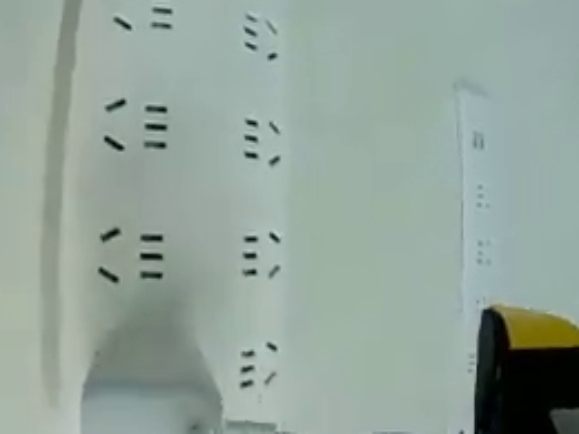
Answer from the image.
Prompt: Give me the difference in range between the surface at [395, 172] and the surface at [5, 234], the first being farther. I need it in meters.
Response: 0.130

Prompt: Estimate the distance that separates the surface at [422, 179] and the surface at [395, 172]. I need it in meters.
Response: 0.027

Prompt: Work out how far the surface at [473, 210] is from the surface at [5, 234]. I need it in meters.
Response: 0.304

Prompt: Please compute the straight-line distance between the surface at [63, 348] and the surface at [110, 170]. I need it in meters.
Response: 0.074

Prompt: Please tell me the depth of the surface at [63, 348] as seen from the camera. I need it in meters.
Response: 0.164

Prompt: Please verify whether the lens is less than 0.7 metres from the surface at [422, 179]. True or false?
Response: True.

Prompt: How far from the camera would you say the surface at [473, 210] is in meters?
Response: 0.337

